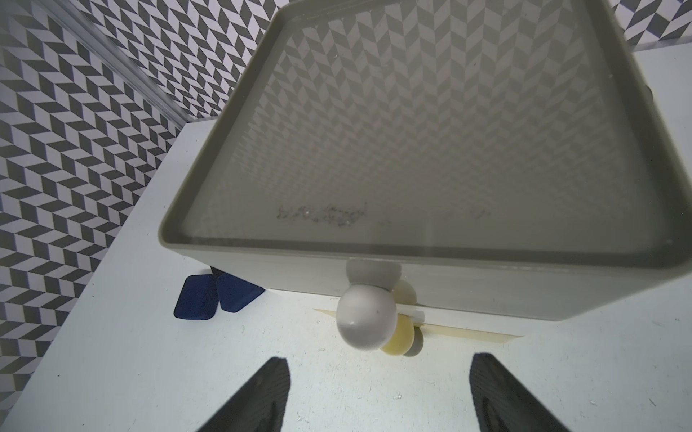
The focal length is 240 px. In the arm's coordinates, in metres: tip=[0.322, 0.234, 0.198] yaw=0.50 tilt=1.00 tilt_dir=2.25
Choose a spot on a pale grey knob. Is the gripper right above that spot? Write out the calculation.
Pale grey knob: at (367, 321)
Spot straight below the gripper: (416, 368)
Offset right in the picture ≈ -0.003 m
Offset up in the picture ≈ 0.015 m
Picture right, in the arm's axes = (cos(yaw), sin(yaw)) = (cos(0.50), sin(0.50)) = (0.878, 0.479)
Picture up, in the arm's axes = (-sin(yaw), cos(yaw)) = (-0.479, 0.878)
Move = offset right × picture right + offset up × picture up = -0.003 × (0.878, 0.479) + 0.015 × (-0.479, 0.878) = (-0.010, 0.012) m
New position = tip + move = (0.322, 0.234) + (-0.010, 0.012) = (0.312, 0.246) m
Length of the move = √((-0.010)² + 0.012²) = 0.016 m
Lined up (within 0.02 m)? 0.016 < 0.02, so yes
